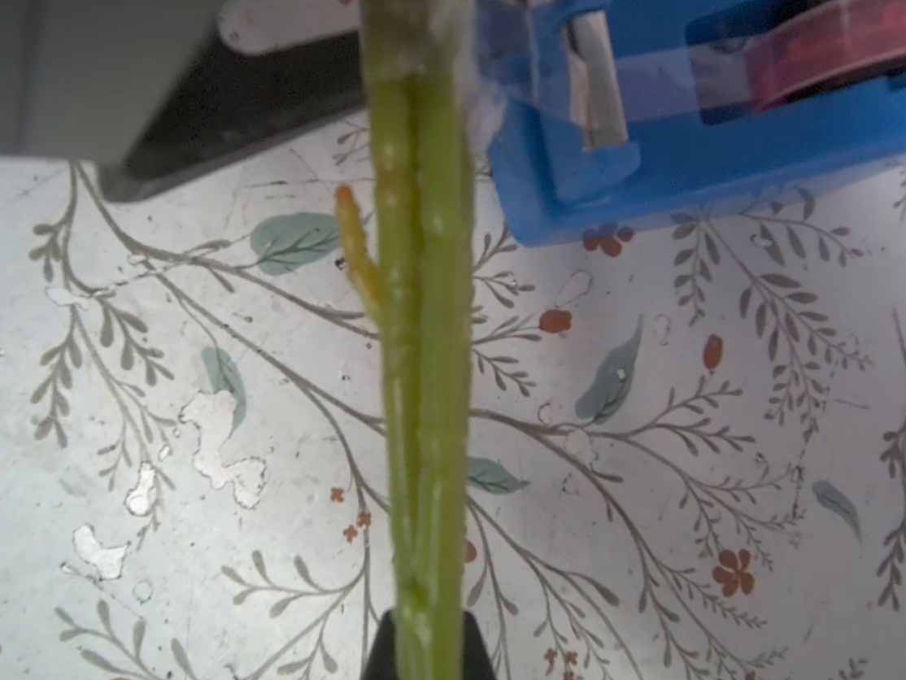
I'm aiming for the blue tape dispenser located at (x=839, y=41): left or right from here?
Answer: right
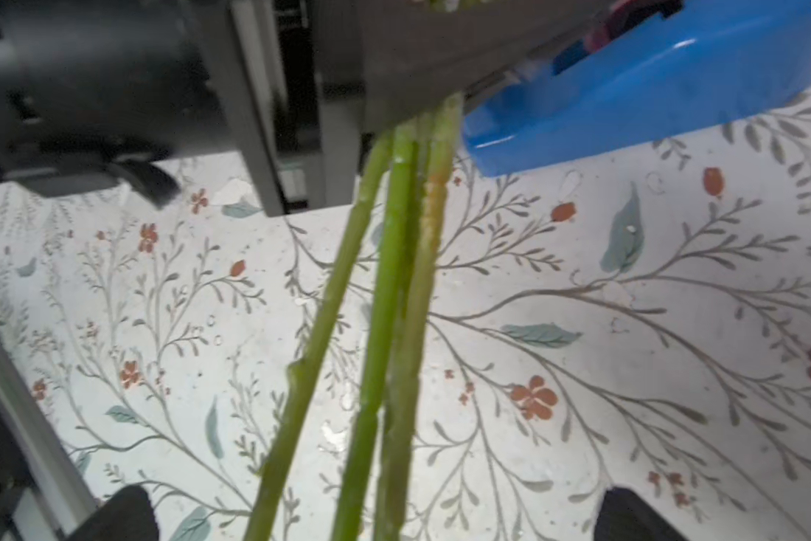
I'm aiming for the blue tape dispenser located at (x=719, y=59): left or right from here?
Answer: right
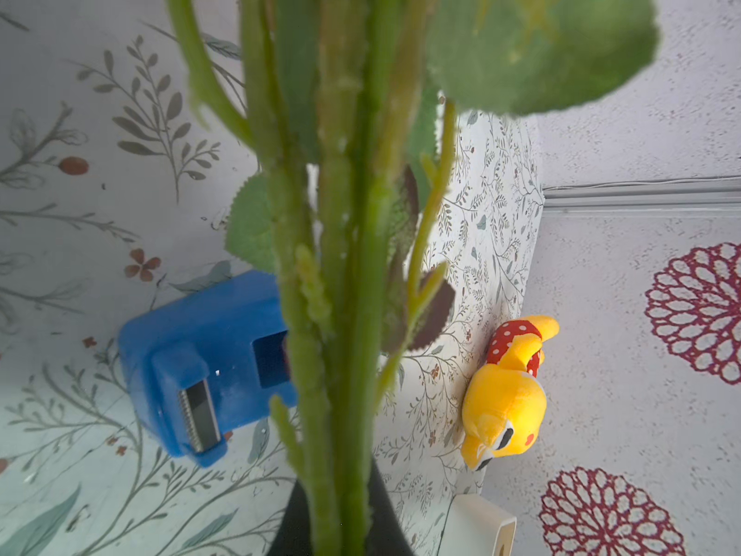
I'm aiming for the yellow plush toy located at (x=504, y=404): left or right from here?
Answer: right
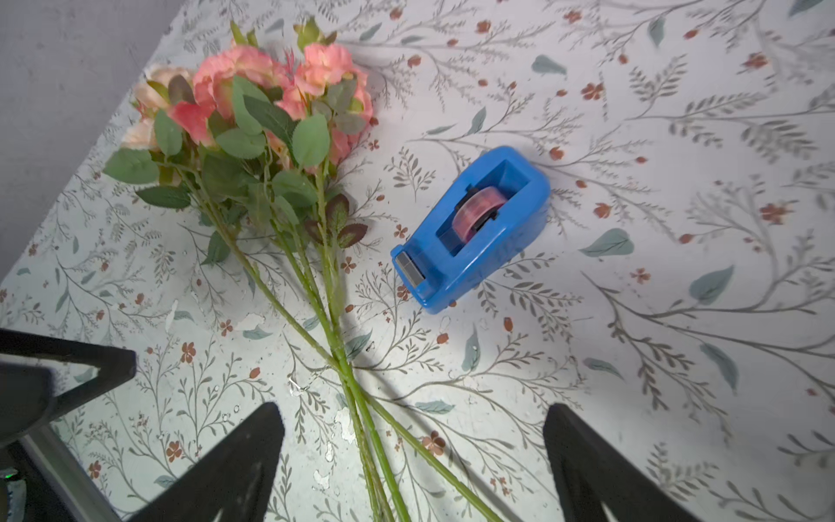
I'm aiming for the tape roll located at (x=488, y=198): left or right from here?
Answer: right
